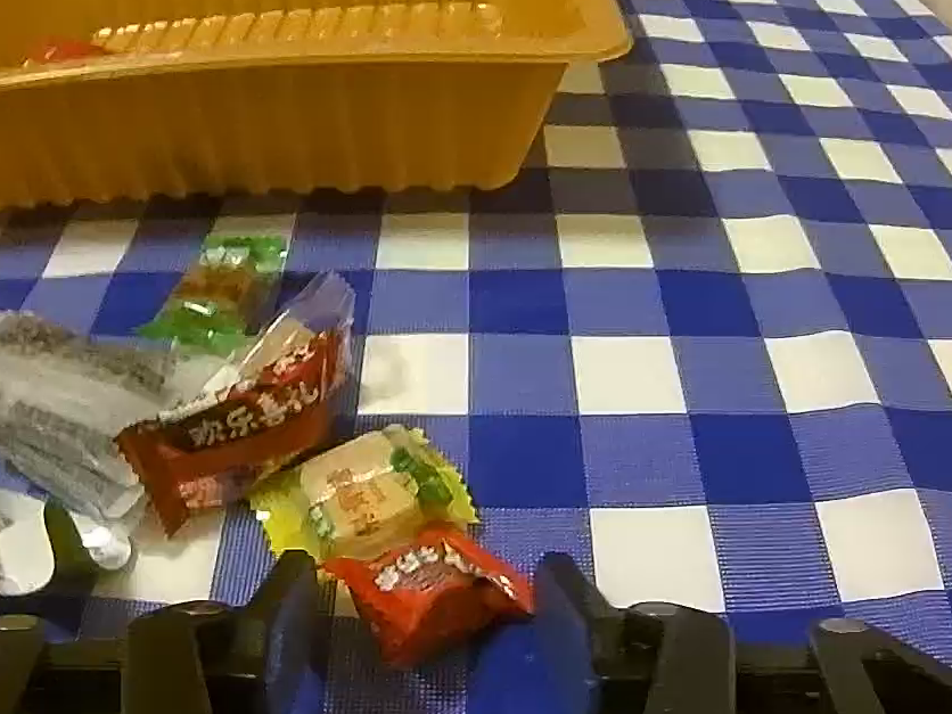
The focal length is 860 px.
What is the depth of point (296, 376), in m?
0.186
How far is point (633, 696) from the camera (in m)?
0.089
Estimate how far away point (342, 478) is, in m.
0.184
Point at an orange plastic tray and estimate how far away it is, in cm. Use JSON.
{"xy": [379, 65], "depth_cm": 22.6}
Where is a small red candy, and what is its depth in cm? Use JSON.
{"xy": [436, 589], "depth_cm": 15.6}
